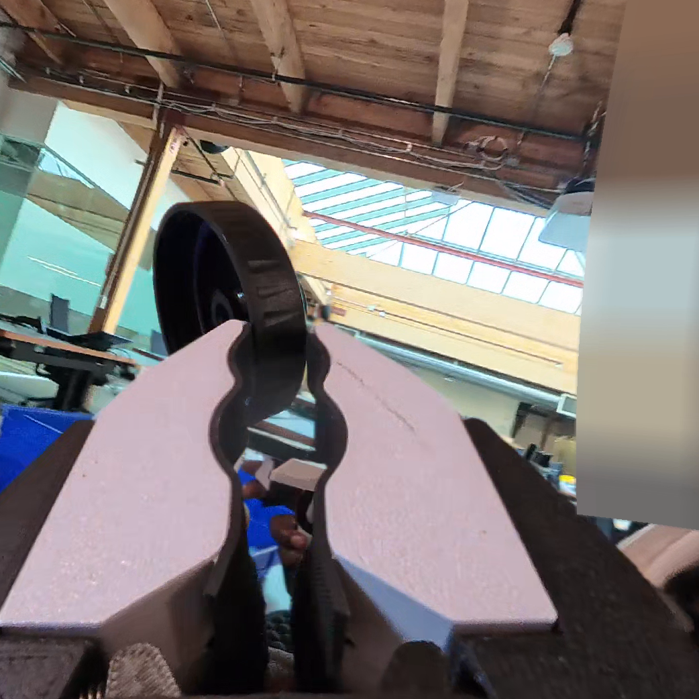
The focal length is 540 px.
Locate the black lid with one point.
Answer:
(231, 296)

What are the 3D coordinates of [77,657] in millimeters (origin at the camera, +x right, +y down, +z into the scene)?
(-30, 34, 55)

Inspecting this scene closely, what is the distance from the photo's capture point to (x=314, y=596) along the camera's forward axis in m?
0.354

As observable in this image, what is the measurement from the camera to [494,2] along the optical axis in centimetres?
341.7

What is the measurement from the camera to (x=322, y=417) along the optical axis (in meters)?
0.102

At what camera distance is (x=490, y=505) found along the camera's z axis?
0.263ft

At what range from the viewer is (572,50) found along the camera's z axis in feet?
11.904

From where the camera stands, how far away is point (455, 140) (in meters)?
4.712

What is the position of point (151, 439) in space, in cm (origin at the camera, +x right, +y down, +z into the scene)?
(-3.3, 1.5, 8.6)

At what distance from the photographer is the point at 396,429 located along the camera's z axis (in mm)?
93

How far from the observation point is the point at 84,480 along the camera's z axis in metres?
0.077
